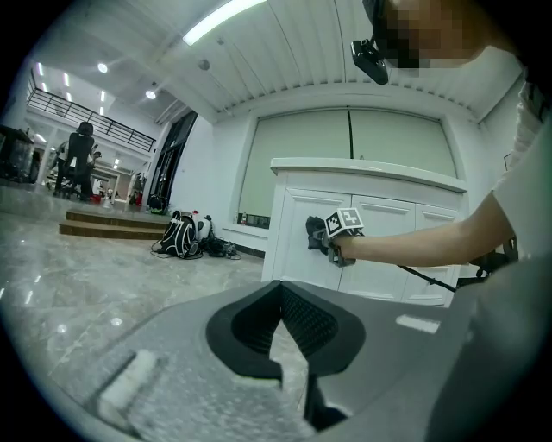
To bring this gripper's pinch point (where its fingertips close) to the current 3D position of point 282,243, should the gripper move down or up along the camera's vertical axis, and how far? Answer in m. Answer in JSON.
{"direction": "down", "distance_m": 0.059}

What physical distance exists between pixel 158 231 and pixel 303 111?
2948 millimetres

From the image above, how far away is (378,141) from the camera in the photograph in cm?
135.9

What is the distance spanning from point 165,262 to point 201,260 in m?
0.352

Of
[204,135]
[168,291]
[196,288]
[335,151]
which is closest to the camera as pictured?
[168,291]

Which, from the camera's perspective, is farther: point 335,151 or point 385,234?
point 335,151

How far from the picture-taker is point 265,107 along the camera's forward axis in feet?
6.452

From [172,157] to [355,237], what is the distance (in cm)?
565.4

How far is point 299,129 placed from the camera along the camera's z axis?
1.841 meters

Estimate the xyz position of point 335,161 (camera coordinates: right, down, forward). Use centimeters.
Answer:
(24.5, -22.8, 47.9)

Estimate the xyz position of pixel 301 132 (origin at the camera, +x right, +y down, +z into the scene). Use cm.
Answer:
(40.3, -135.0, 182.4)

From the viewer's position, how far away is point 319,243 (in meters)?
0.444

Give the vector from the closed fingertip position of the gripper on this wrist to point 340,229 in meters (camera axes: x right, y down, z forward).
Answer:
(0.162, -0.023, 0.213)

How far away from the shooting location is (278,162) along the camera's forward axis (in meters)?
0.564

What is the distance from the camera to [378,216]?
1.423 ft

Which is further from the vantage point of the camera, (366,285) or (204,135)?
(204,135)

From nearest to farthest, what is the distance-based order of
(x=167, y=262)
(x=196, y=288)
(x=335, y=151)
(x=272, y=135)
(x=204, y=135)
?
(x=196, y=288) → (x=167, y=262) → (x=335, y=151) → (x=272, y=135) → (x=204, y=135)

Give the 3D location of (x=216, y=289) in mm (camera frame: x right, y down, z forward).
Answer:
(-375, 459, 723)

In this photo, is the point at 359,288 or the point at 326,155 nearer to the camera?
the point at 359,288

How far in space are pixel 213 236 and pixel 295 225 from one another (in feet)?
5.565

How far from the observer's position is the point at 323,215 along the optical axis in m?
0.509

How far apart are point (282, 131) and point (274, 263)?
85.76 inches

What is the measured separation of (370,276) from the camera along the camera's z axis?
1.370 ft

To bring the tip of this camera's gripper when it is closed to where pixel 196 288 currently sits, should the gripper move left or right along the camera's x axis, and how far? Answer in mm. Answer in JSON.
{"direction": "left", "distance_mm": 499}

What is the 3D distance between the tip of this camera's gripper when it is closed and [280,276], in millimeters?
473

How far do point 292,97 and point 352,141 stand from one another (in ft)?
3.992

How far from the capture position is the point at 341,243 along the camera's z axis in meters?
0.337
